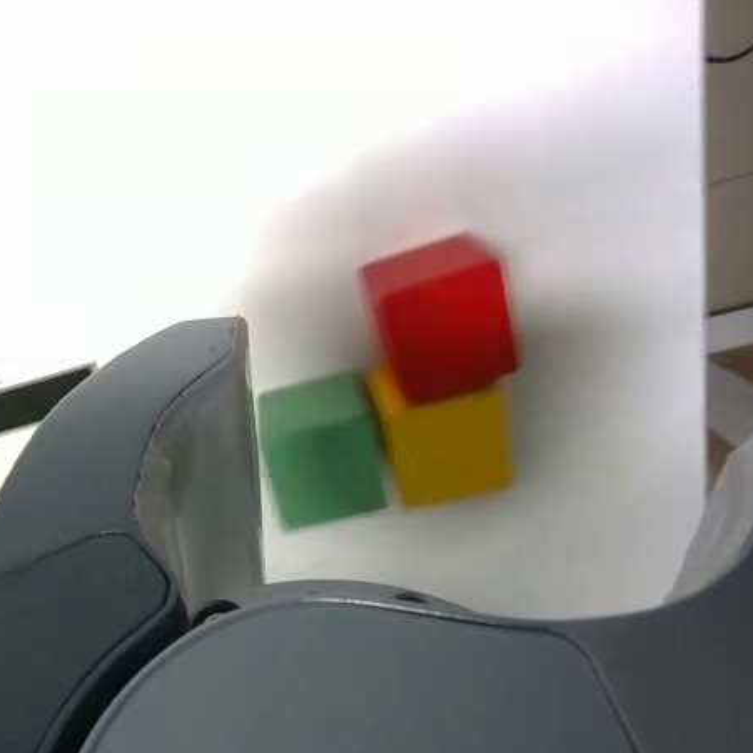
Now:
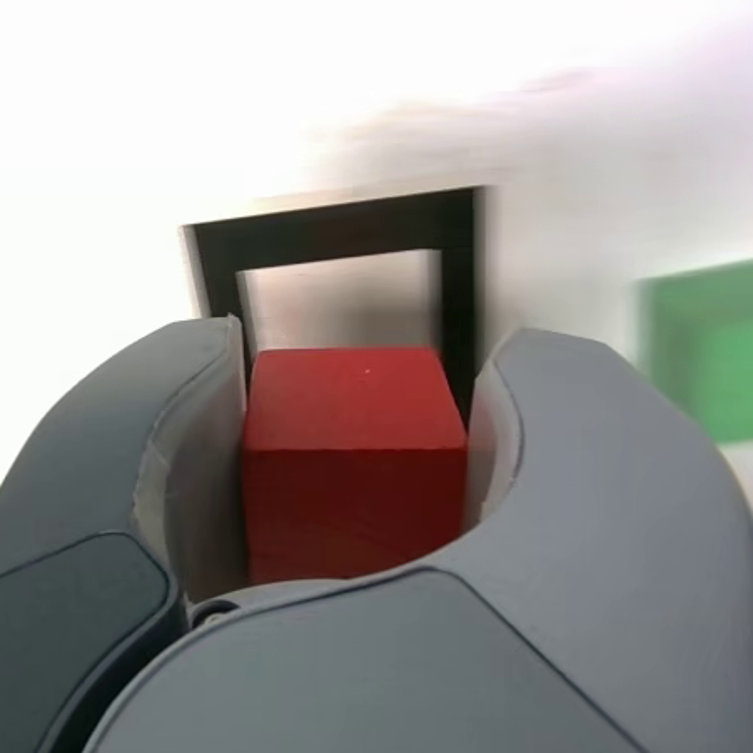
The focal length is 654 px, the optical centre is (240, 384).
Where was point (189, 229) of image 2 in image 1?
out of view
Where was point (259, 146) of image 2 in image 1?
out of view
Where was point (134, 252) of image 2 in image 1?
out of view
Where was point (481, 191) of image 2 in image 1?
[91, 370]
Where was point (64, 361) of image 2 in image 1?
out of view
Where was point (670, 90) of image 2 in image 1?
[197, 283]
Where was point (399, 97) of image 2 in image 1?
[5, 315]
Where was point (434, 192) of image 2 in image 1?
[57, 377]
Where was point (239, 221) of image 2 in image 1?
out of view
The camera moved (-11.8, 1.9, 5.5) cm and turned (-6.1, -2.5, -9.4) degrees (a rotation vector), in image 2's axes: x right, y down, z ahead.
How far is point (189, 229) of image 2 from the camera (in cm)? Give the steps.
Same point in image 1: out of view, so can't triangulate
Depth ≈ 22.0 cm
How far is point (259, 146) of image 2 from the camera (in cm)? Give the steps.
Same point in image 1: out of view, so can't triangulate
Depth ≈ 20.4 cm
